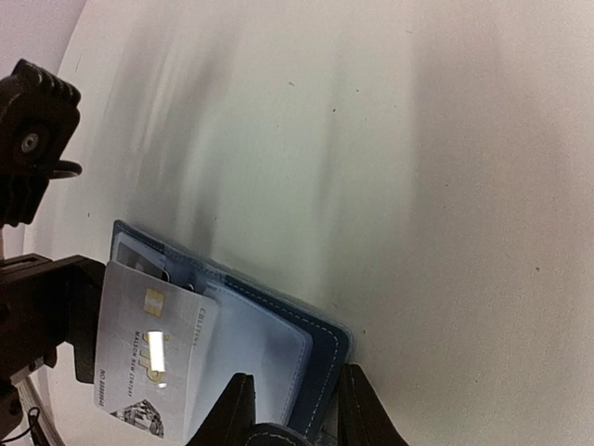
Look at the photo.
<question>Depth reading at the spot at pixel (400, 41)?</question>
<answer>3.7 in.</answer>
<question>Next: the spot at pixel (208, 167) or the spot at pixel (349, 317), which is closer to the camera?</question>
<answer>The spot at pixel (349, 317).</answer>
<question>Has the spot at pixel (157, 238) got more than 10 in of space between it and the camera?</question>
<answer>No.</answer>
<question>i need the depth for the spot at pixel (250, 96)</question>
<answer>5.2 in.</answer>
